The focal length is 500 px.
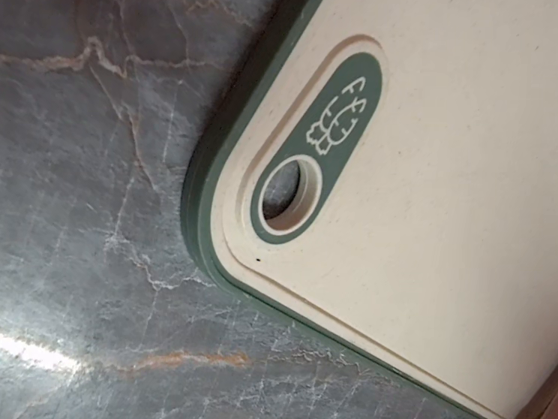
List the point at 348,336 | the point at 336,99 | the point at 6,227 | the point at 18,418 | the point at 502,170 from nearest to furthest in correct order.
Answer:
1. the point at 6,227
2. the point at 18,418
3. the point at 336,99
4. the point at 348,336
5. the point at 502,170

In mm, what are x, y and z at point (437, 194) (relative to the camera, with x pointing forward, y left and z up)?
(241, -62, 5)

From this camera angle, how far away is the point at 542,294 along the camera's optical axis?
0.35m

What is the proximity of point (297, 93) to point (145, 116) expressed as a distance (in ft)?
0.17

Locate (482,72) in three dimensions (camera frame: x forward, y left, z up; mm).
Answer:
(229, -73, 49)

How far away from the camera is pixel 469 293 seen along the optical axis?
29.4cm

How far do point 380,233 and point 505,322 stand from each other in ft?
0.49

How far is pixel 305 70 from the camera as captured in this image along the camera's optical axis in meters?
0.17

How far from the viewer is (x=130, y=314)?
0.536 feet

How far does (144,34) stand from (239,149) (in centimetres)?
4.3

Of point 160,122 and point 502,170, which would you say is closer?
point 160,122

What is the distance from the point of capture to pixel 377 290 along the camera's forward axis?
239mm

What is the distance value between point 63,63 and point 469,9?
149 mm

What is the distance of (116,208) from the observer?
0.15 metres

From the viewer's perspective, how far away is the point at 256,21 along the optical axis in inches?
6.23

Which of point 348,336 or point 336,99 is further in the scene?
point 348,336

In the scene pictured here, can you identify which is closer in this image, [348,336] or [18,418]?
[18,418]

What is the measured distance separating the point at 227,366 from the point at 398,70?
0.12m

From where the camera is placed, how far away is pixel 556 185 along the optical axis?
308 mm

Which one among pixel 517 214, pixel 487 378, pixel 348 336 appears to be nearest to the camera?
pixel 348 336

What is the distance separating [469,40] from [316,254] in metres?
0.09

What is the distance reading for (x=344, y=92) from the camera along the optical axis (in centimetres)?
17.9

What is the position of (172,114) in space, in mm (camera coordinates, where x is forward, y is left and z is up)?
(149, 32, 26)
